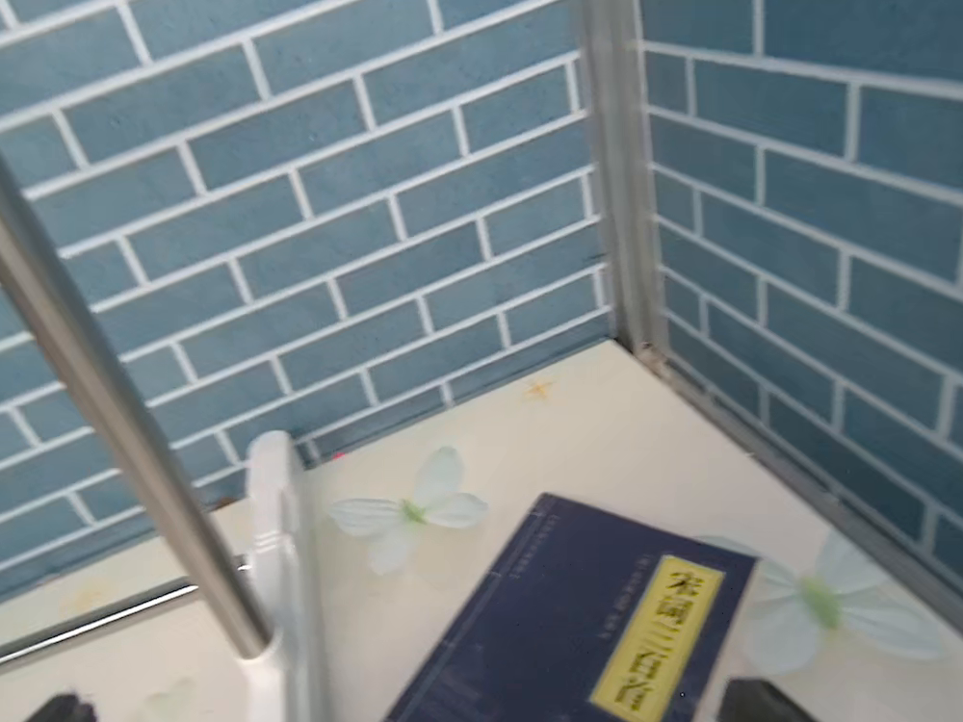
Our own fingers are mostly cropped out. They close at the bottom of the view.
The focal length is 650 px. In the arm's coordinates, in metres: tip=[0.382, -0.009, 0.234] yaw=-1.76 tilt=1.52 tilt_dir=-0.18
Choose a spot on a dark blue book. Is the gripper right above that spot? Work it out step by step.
Dark blue book: at (549, 696)
Spot straight below the gripper: below the image
Gap right in the image ≈ 0.022 m
Gap up in the image ≈ 0.144 m
Image right, in the arm's axes = (cos(yaw), sin(yaw)) = (cos(-1.76), sin(-1.76)) = (-0.188, -0.982)
Image up, in the arm's axes = (-sin(yaw), cos(yaw)) = (0.982, -0.188)
Move = gap right × image right + gap up × image up = 0.022 × (-0.188, -0.982) + 0.144 × (0.982, -0.188) = (0.137, -0.049) m
New position = tip + move = (0.382, -0.009) + (0.137, -0.049) = (0.519, -0.058) m
Length of the move = √(0.137² + (-0.049)²) = 0.145 m
Lined up (within 0.02 m)? 0.145 ≥ 0.02, so no
